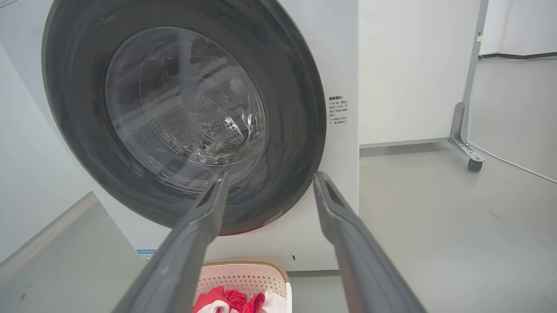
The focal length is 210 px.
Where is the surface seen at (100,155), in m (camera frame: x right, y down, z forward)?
(-0.355, -0.037, 0.425)

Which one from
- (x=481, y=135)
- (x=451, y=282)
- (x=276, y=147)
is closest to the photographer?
(x=276, y=147)

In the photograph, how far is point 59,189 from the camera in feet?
3.373

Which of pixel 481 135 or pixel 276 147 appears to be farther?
pixel 481 135

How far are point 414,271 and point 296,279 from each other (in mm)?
314

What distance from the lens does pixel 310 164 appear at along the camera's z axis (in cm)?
38.3

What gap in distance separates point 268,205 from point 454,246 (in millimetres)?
561

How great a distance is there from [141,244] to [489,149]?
4.703 feet

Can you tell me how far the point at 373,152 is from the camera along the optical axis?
3.633 ft

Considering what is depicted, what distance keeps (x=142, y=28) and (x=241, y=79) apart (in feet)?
0.517

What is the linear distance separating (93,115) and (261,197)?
0.346 metres

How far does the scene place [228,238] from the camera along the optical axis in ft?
1.728

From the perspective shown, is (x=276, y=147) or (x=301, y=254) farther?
(x=301, y=254)

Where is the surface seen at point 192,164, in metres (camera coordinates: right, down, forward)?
(-0.183, -0.019, 0.463)

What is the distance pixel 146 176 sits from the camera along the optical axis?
0.459m

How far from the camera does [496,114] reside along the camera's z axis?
1.250 m

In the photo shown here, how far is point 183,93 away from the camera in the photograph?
39.5 centimetres

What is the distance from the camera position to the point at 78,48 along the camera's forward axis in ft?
1.049

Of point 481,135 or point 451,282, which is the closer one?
point 451,282

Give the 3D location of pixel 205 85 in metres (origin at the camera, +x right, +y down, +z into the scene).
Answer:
(-0.128, -0.155, 0.379)

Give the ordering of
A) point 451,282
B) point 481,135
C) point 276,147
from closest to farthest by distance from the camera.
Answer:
point 276,147 < point 451,282 < point 481,135

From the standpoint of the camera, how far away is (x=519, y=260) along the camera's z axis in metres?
0.518

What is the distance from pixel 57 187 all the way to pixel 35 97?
90.9cm
